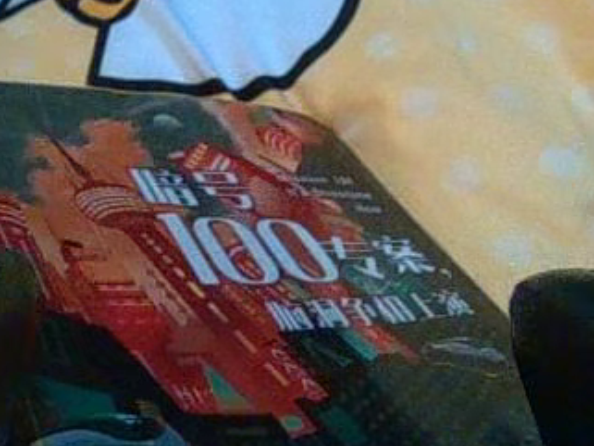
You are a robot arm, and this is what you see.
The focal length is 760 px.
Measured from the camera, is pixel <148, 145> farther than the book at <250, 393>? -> yes
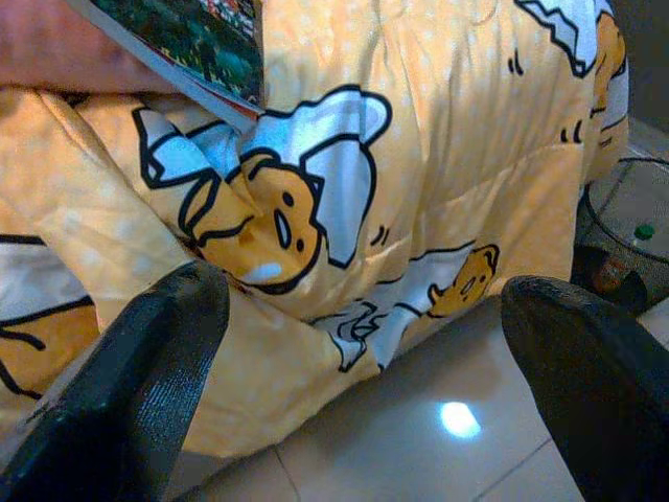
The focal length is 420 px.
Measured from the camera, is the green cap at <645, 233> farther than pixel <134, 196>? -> yes
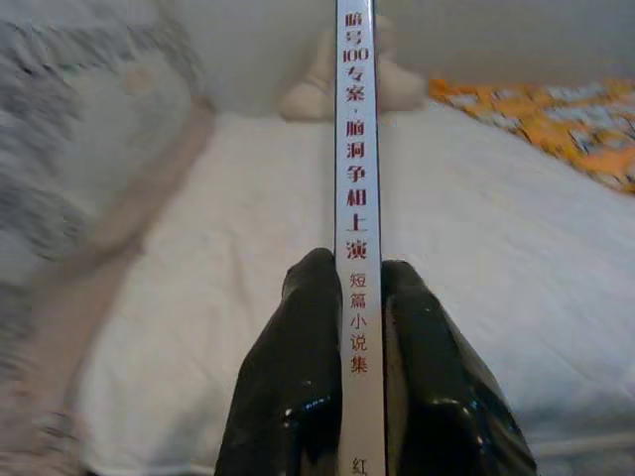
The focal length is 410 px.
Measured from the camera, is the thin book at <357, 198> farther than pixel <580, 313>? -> no
